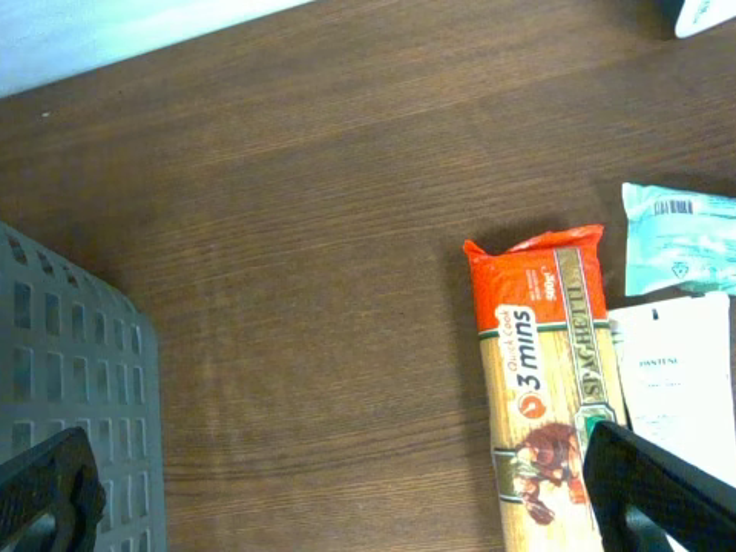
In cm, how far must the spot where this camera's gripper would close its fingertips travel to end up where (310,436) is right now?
29.0

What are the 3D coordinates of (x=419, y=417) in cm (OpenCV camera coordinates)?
(3.7, 10.2, 36.2)

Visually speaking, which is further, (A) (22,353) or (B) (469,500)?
(B) (469,500)

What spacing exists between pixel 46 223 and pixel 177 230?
140mm

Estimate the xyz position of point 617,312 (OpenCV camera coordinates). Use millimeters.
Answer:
(168, 24, 344)

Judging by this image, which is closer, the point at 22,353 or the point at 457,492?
the point at 22,353

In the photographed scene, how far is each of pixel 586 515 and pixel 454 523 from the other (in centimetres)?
8.6

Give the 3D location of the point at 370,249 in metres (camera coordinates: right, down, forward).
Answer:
(0.001, -0.021, 0.400)

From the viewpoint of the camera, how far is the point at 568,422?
0.313 meters

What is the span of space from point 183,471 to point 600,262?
351 mm

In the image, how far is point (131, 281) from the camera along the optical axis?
426mm

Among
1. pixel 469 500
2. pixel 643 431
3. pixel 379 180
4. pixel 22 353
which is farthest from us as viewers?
pixel 379 180

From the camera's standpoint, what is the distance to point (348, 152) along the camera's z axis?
1.395ft

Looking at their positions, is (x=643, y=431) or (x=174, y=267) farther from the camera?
(x=174, y=267)

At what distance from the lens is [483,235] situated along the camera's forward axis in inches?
15.30

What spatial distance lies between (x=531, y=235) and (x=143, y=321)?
0.307m

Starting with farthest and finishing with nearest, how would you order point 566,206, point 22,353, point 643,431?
point 566,206 > point 643,431 > point 22,353

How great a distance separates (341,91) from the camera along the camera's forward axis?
1.451 ft

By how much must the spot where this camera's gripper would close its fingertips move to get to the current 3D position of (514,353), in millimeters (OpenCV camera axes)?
(101, 16, 234)

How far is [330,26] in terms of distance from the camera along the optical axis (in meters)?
0.462

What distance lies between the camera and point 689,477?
0.245ft

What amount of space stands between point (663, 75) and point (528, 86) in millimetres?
101

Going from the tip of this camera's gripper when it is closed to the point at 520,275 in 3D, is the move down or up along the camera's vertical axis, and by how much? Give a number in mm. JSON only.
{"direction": "up", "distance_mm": 34}

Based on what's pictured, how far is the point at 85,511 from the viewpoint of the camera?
0.295ft

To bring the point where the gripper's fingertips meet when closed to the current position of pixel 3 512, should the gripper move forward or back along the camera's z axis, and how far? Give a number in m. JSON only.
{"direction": "back", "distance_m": 0.027}

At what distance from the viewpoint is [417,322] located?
0.379m

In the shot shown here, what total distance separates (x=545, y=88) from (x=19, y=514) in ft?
1.434
